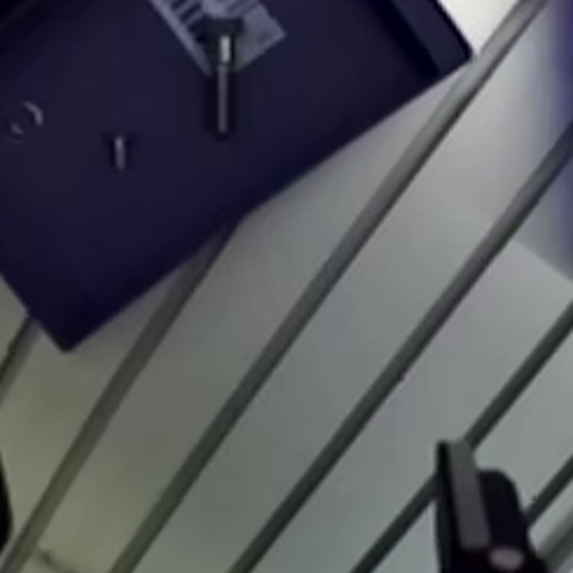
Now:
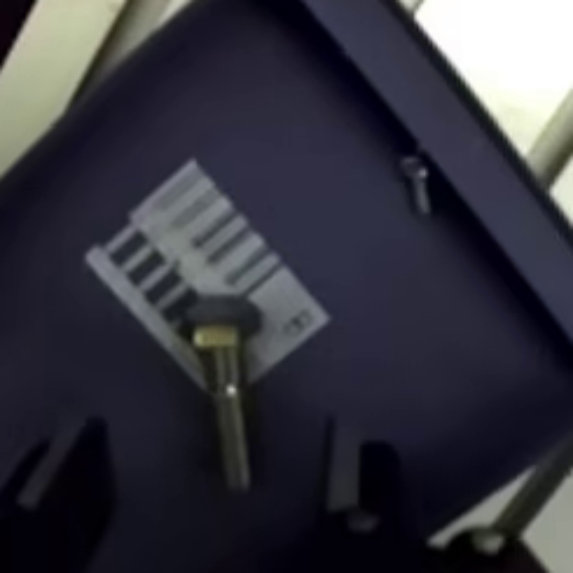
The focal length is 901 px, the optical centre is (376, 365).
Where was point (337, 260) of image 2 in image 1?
[292, 1]
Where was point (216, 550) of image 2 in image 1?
[202, 186]
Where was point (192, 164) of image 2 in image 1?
out of view
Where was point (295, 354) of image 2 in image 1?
[264, 55]
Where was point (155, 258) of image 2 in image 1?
out of view
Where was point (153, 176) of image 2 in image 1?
out of view
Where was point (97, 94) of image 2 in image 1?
out of view
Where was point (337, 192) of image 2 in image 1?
out of view
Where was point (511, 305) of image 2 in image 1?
[392, 33]
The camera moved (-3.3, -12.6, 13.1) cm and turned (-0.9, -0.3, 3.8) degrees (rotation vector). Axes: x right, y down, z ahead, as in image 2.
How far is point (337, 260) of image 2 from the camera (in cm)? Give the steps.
Same point in image 1: (292, 1)
Lens distortion: too large to triangulate
Depth by eye: about 20.8 cm
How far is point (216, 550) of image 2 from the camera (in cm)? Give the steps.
Same point in image 1: (202, 186)
Lens distortion: too large to triangulate
Depth by eye: about 23.6 cm
